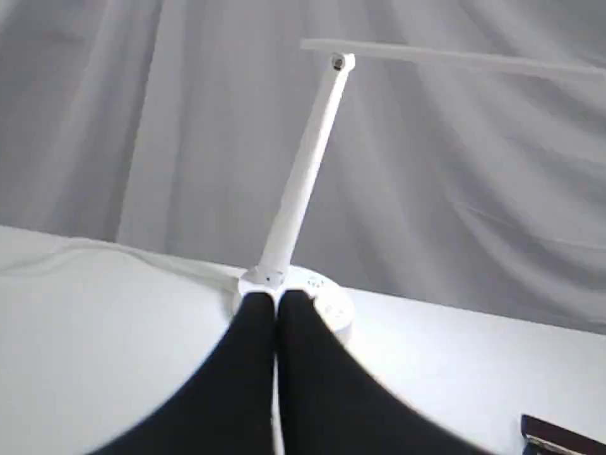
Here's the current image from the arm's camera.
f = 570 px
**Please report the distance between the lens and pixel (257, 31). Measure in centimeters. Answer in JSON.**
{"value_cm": 126.8}

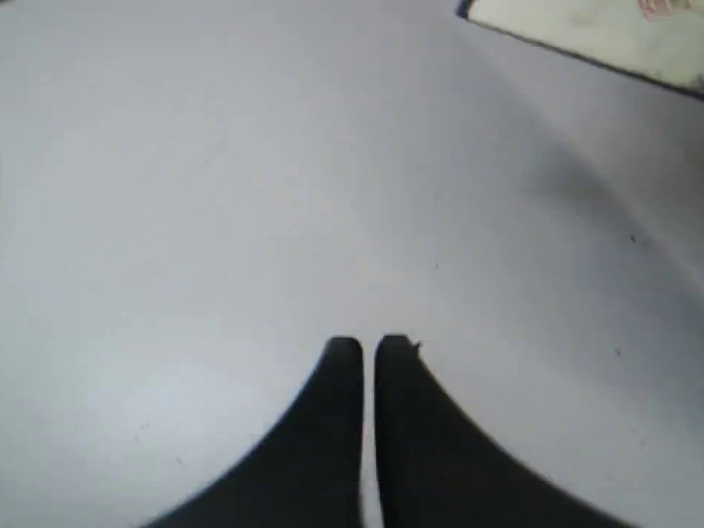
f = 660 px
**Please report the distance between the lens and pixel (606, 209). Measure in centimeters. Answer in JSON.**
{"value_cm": 30.1}

